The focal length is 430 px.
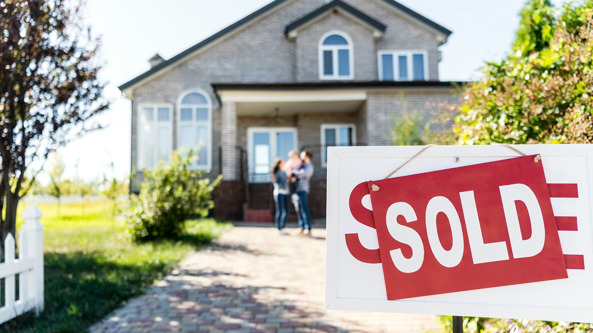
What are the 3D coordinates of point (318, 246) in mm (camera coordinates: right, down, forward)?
(401, 1466, 7844)

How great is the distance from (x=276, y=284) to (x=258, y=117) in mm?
11949

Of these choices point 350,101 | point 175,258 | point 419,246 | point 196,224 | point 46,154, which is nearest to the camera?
point 419,246

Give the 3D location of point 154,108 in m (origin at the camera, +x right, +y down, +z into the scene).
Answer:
(-5.27, -2.15, 15.93)

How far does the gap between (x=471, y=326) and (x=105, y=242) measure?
741cm

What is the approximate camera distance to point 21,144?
501cm

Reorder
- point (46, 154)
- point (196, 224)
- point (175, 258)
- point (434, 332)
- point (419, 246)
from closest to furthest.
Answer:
point (419, 246) < point (434, 332) < point (46, 154) < point (175, 258) < point (196, 224)

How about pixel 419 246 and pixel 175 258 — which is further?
pixel 175 258

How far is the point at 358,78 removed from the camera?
15727 mm

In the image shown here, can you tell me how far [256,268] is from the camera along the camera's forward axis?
6.06 m

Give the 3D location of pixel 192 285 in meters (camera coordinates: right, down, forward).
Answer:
(-1.23, 1.40, 5.07)

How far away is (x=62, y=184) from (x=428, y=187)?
25.5 m

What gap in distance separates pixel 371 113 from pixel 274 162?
15.0ft

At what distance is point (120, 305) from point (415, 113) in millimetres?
10793

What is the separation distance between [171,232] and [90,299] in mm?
4046

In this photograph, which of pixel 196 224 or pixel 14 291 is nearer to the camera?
pixel 14 291

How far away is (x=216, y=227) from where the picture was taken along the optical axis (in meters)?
10.8

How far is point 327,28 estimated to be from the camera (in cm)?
1602

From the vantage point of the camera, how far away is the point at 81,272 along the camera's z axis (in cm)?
555

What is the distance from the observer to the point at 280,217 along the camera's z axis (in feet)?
31.8

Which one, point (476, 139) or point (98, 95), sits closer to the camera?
point (476, 139)

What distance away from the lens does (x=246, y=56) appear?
16484 millimetres

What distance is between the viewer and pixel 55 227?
13.3m
